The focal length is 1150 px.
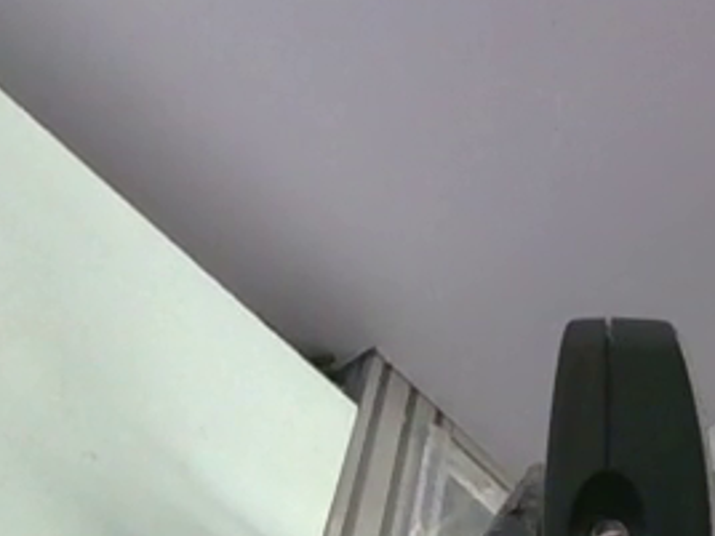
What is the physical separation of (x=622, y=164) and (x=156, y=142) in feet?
1.04

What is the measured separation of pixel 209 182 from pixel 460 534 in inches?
12.07

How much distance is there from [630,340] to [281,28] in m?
0.71

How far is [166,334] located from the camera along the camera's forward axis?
0.75 m

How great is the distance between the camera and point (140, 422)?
27.08 inches

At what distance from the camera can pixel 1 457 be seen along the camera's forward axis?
0.60m

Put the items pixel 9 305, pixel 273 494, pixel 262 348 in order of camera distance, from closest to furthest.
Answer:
pixel 9 305 → pixel 273 494 → pixel 262 348

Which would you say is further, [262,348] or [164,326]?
[262,348]

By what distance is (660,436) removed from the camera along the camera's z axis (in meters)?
0.09

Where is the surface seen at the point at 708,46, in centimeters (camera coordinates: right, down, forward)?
(22.8, -14.7, 73.5)

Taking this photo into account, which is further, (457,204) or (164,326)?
(457,204)

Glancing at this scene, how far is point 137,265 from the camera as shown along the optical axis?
772 millimetres

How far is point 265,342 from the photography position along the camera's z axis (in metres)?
0.82

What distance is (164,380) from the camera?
72.3cm

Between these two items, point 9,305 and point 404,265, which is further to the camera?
point 404,265

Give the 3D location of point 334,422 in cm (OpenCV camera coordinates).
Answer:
(-1.3, 10.8, 82.5)

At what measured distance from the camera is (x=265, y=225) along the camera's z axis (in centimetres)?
86.3

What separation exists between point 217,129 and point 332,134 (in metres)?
0.08

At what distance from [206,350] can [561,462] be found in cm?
68.9

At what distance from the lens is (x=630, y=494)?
88mm

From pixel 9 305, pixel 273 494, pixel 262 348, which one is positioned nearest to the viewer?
pixel 9 305

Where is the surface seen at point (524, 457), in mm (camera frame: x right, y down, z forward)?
(136, 155, 936)

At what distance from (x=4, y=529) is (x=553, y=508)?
53.2cm
